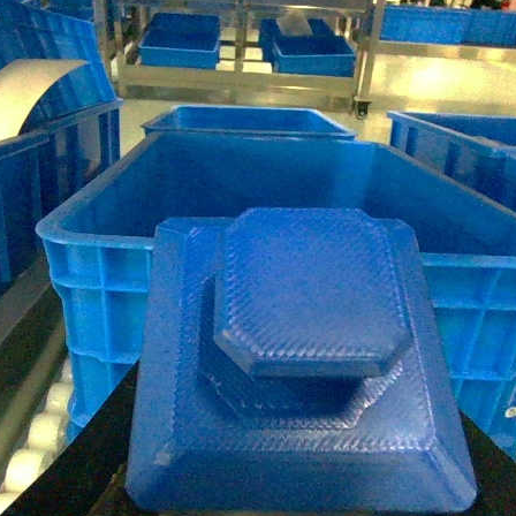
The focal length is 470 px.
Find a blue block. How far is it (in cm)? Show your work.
Position in the image: (289, 412)
Edge pixels: (141, 361), (444, 361)
Size in pixels = 444 − 141 = 303 px
Physical size ≈ 4.3 cm
Depth = focal length × physical size / size in pixels = 470 × 4.3 / 303 = 6.7 cm
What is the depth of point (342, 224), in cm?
7.2
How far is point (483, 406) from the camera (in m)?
0.290
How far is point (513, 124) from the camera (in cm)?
104.6
